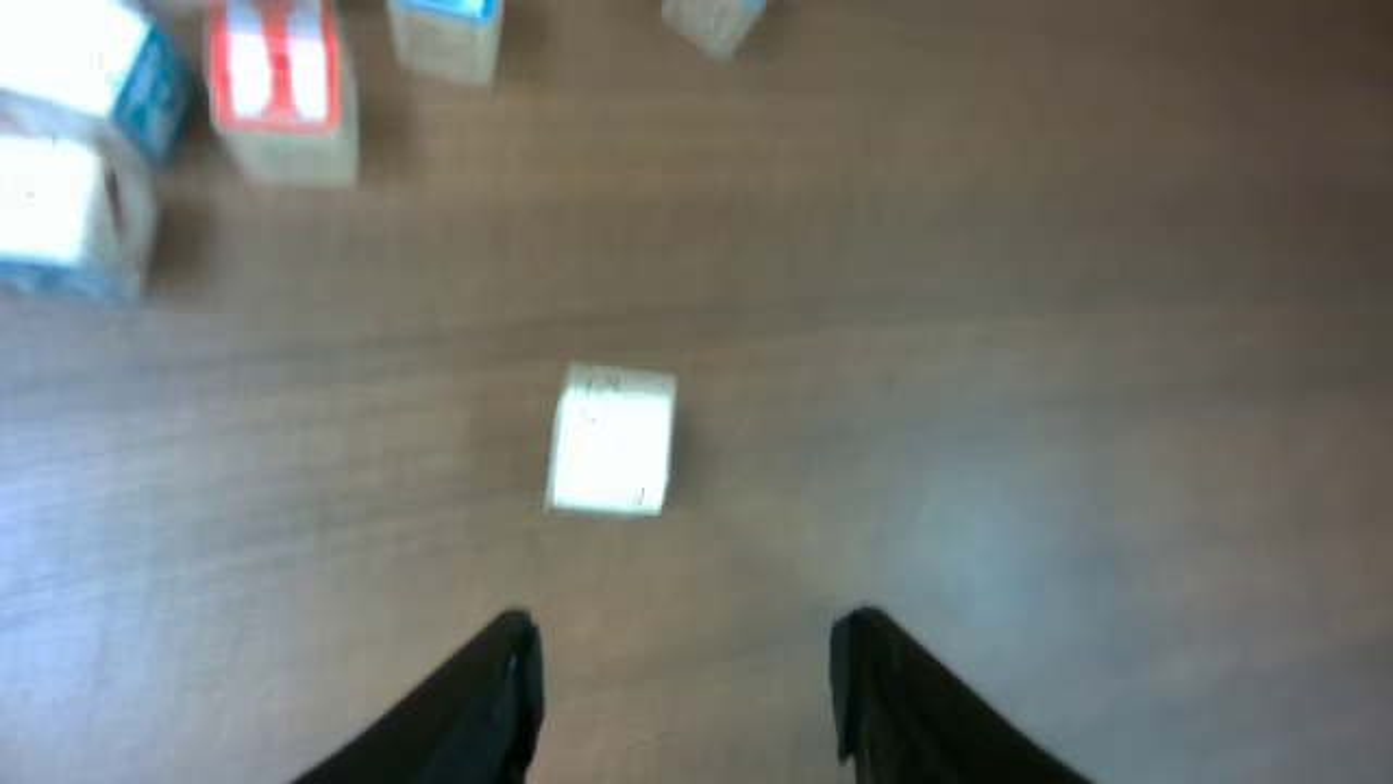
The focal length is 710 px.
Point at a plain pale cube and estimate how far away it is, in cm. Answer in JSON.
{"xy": [614, 438], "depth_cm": 19.2}
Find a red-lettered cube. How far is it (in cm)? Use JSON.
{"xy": [277, 88], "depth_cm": 18.6}
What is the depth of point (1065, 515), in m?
0.259
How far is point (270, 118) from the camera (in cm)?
18.5
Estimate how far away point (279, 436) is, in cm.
19.6
